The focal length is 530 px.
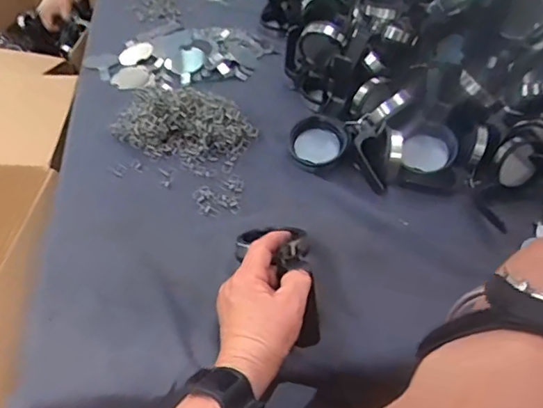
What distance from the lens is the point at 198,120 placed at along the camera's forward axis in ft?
2.119

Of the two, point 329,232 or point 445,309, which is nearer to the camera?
point 445,309

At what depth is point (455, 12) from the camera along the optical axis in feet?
2.176

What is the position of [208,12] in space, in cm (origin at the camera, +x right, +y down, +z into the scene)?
(-11.8, -36.0, 99.2)

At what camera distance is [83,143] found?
64.9cm

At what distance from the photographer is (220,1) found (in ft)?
3.384

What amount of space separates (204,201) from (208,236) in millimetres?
56

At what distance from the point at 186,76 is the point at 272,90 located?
128 millimetres

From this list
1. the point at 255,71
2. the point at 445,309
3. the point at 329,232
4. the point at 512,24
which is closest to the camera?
the point at 445,309

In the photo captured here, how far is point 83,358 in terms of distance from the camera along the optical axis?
43.9 cm

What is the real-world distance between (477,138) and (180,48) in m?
0.460

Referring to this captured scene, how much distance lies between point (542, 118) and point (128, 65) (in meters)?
0.584

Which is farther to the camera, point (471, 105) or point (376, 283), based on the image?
point (471, 105)

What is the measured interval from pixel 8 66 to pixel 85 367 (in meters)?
0.728

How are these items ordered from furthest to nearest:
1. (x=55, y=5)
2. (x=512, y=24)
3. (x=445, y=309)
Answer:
(x=55, y=5), (x=512, y=24), (x=445, y=309)

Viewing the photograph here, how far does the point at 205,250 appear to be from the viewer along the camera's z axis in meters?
0.528

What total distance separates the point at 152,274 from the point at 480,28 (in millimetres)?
498

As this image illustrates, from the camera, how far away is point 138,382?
1.410 feet

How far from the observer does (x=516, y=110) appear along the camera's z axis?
0.645m

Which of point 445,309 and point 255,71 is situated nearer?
point 445,309

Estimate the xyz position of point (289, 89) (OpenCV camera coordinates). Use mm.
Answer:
(26, -167, 771)

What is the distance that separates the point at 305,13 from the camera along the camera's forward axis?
82.3 centimetres

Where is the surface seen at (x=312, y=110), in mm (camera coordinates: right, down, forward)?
(56, -129, 727)
